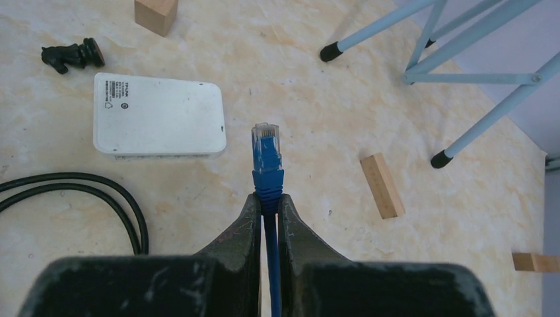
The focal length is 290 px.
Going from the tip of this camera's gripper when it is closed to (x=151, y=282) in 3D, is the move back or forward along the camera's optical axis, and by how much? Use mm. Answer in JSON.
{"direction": "back", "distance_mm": 117}

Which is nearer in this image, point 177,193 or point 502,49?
point 177,193

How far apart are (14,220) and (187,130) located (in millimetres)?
135

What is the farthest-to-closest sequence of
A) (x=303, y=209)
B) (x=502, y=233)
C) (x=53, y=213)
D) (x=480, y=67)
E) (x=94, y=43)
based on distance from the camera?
(x=480, y=67) → (x=502, y=233) → (x=303, y=209) → (x=94, y=43) → (x=53, y=213)

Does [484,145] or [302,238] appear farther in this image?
[484,145]

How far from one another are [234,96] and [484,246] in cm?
40.3

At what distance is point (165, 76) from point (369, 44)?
0.993 ft

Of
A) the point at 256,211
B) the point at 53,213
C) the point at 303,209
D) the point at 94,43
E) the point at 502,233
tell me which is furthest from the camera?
the point at 502,233

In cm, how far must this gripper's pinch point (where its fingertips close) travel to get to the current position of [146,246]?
13.1

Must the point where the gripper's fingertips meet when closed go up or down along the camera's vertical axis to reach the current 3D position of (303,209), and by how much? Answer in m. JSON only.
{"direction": "down", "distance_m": 0.030}

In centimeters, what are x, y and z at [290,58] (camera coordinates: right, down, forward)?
(1.3, -12.6, 35.1)

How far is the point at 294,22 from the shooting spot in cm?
37.2

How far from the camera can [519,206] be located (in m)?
0.474

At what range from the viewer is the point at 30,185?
207 millimetres

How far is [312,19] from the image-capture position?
1.275ft

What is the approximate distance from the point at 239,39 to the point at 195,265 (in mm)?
332

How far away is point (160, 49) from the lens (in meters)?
0.281

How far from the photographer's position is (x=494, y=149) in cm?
49.1

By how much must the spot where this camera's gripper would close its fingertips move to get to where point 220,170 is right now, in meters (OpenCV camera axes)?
(-0.052, -0.011, 0.123)

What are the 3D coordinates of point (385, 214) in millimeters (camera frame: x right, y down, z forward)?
(122, 63, 332)

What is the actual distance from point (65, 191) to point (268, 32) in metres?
0.269

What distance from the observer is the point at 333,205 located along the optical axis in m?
0.314

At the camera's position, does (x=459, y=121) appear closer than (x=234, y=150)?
No

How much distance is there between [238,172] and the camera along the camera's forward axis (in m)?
0.279

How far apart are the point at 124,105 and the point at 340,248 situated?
9.66 inches

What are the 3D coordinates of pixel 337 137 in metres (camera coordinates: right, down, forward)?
(0.069, -0.028, 0.346)

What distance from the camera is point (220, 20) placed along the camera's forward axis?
1.057 feet
